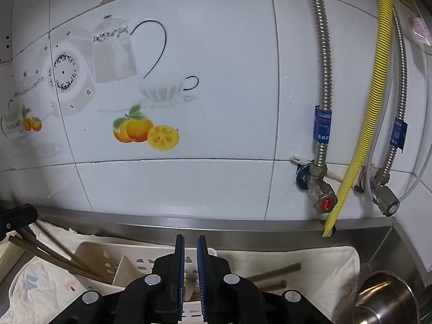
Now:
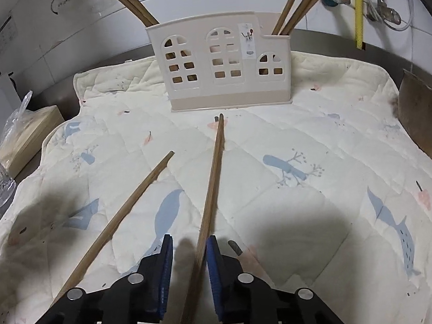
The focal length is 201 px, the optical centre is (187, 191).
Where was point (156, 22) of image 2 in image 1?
[75, 269]
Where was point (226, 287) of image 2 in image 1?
on the gripper
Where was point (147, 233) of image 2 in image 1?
out of view
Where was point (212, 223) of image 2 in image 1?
out of view
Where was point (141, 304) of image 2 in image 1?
on the gripper
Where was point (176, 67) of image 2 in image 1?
hidden
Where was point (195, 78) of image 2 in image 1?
hidden
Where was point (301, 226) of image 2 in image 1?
out of view
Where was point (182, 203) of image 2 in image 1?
out of view
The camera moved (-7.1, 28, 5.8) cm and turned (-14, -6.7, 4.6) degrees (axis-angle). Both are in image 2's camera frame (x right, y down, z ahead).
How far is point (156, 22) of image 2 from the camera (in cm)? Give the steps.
Same point in image 1: (75, 269)
Lens distortion: too large to triangulate
Estimated depth: about 19.4 cm
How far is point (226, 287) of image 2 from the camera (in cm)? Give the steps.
Same point in image 1: it moves with the camera, so can't triangulate
Estimated depth: about 7.4 cm
